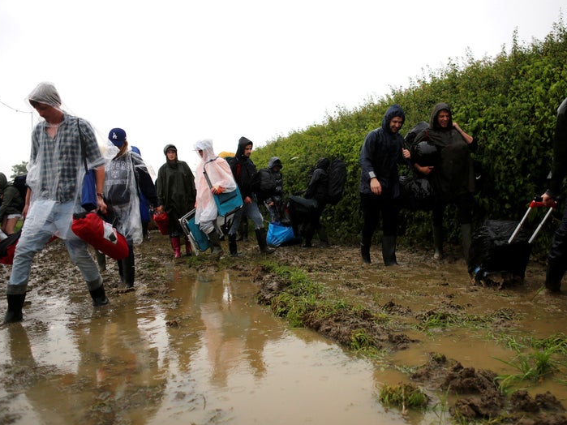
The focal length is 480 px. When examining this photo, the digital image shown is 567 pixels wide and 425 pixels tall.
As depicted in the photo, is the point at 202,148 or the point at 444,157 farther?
the point at 202,148

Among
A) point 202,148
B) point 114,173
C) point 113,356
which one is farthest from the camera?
point 202,148

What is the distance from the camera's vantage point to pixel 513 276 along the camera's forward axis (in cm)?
495

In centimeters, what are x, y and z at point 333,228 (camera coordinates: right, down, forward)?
(110, 34, 1040)

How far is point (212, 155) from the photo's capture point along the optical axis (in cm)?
844

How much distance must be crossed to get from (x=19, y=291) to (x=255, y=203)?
4763 millimetres

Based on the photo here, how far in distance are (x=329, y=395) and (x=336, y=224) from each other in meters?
7.79

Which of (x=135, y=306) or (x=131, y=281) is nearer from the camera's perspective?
(x=135, y=306)

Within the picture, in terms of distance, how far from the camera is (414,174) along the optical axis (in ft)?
23.2

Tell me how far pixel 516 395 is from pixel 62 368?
289 centimetres

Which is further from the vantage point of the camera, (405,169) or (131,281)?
(405,169)

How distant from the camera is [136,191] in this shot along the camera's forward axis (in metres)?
6.55

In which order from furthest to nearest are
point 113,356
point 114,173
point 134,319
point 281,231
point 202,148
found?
1. point 281,231
2. point 202,148
3. point 114,173
4. point 134,319
5. point 113,356

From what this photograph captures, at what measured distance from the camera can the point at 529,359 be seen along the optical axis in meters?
2.82

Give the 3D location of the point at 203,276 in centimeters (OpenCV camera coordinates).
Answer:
(-113, 90, 700)

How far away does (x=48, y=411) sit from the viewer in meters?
2.72

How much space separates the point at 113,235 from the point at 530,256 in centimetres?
521

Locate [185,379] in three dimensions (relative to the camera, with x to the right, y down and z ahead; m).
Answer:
(-0.60, 1.02, 3.04)

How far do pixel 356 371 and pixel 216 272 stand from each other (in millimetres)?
4590

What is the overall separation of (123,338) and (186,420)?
1.81 m

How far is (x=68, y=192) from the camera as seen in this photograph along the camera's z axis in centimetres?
505

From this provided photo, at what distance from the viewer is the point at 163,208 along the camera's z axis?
30.9 ft

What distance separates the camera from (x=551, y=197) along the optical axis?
4.63 metres
